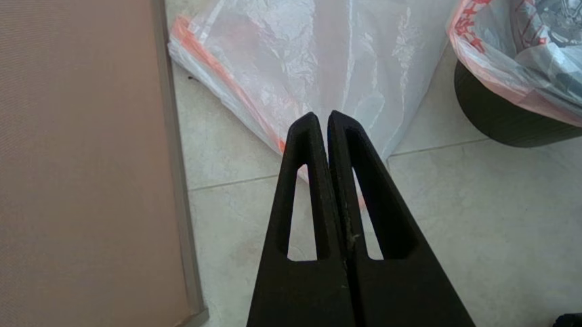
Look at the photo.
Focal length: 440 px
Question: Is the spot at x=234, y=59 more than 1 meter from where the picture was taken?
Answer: no

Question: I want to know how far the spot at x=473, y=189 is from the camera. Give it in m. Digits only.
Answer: 0.647

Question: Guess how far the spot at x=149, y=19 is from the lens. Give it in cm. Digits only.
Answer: 64.4

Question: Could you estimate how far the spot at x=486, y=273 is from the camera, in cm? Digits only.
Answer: 63.2

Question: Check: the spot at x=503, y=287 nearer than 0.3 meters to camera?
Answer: no

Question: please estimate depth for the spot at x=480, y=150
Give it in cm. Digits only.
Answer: 65.4

